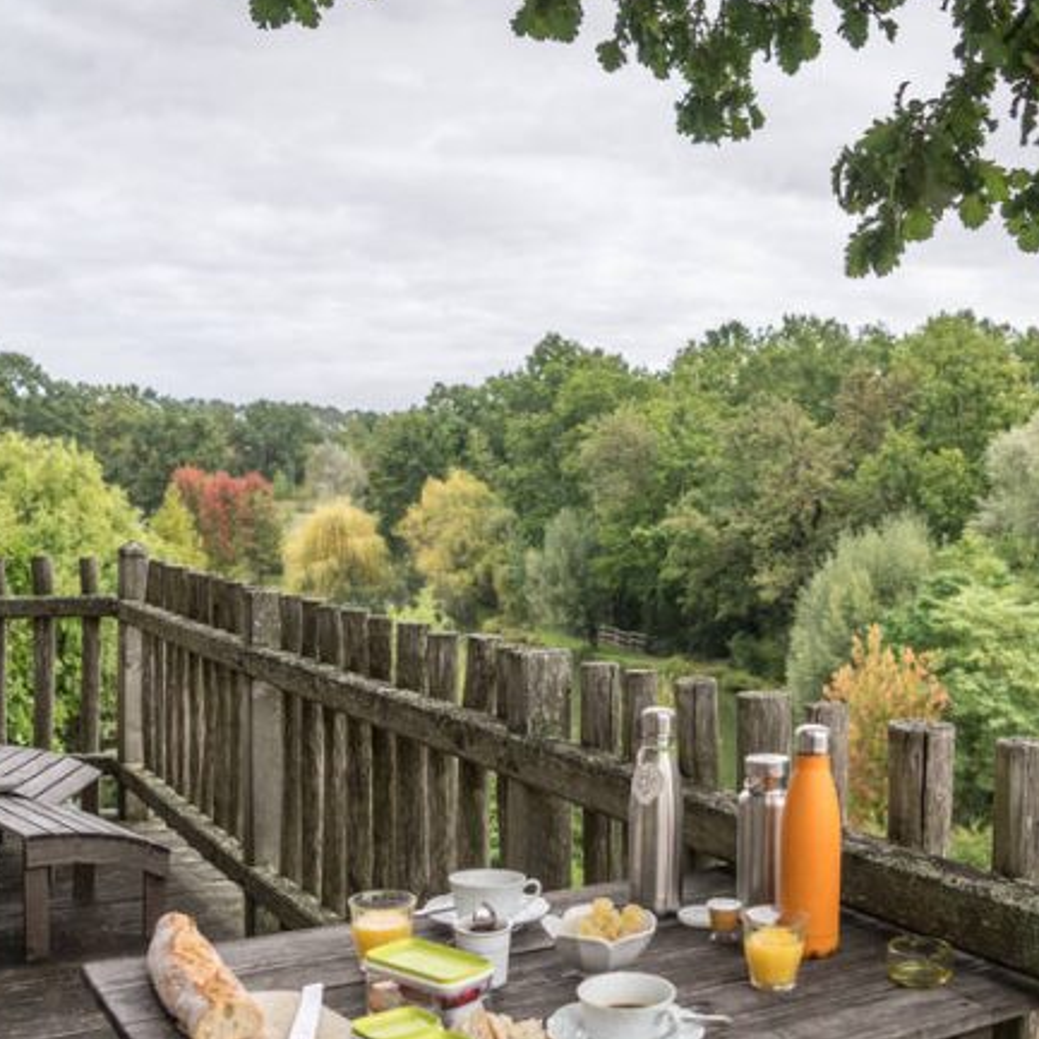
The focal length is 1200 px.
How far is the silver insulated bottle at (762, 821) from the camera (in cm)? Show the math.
Edges: (764, 752), (752, 907)
Real span ≈ 25.2 cm
Apparent span = √((764 − 752)² + (907 − 752)²) = 155 px
Distance = focal length × real span ÷ apparent span = 1200 × 25.2 ÷ 155 = 195.1 cm
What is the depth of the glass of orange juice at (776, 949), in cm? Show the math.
Edges: (772, 907), (772, 992)
Real span ≈ 12.2 cm
Apparent span = 992 − 907 = 85 px
Distance = focal length × real span ÷ apparent span = 1200 × 12.2 ÷ 85 = 172.2 cm
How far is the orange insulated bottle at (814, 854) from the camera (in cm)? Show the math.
Edges: (811, 722), (809, 958)
Real span ≈ 36.8 cm
Apparent span = √((811 − 809)² + (958 − 722)²) = 236 px
Distance = focal length × real span ÷ apparent span = 1200 × 36.8 ÷ 236 = 187.1 cm
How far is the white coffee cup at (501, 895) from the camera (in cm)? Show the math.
Edges: (449, 893), (541, 890)
Real span ≈ 14.9 cm
Apparent span = √((541 − 449)² + (893 − 890)²) = 92 px
Distance = focal length × real span ÷ apparent span = 1200 × 14.9 ÷ 92 = 194.3 cm
